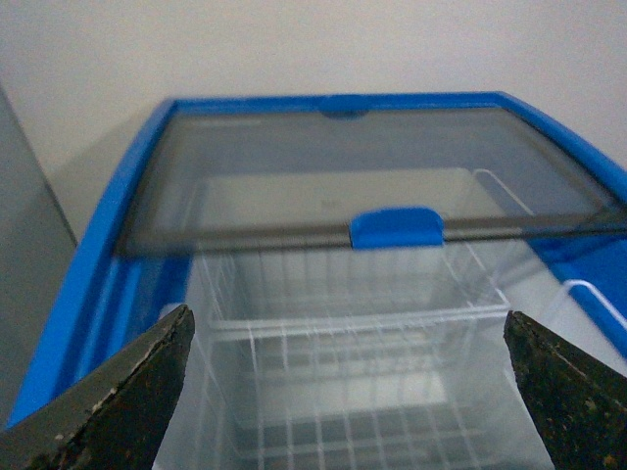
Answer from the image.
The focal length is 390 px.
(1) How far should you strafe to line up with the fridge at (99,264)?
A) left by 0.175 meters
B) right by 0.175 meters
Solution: A)
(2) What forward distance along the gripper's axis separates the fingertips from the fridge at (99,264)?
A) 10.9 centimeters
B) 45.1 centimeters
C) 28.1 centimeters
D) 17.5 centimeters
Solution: D)
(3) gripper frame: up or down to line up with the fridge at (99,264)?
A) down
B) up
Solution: A)
